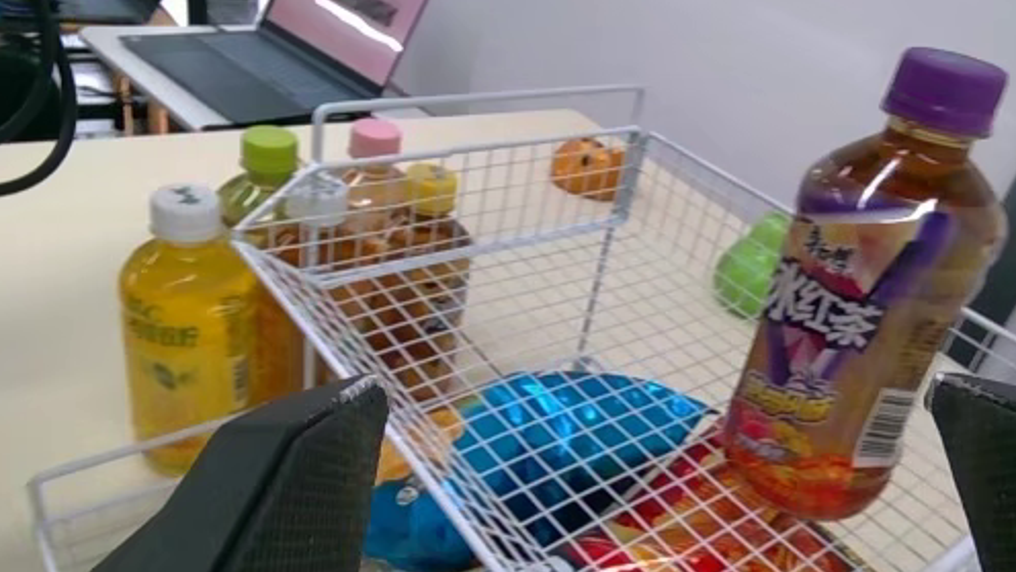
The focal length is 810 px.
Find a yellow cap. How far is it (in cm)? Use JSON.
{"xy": [433, 187], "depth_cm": 42.7}
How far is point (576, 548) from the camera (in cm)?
32.8
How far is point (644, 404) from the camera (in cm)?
39.5
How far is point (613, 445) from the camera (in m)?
0.385
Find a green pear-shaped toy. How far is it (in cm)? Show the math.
Pixel: (744, 275)
Edges: (733, 311), (761, 220)
Size in pixels = √((761 - 733)² + (311 - 220)²) = 95 px
True size ≈ 7.9 cm
Depth = focal length × true size / size in pixels = 810 × 7.9 / 95 = 67.4 cm
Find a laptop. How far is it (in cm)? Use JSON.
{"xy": [339, 23], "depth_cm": 122.8}
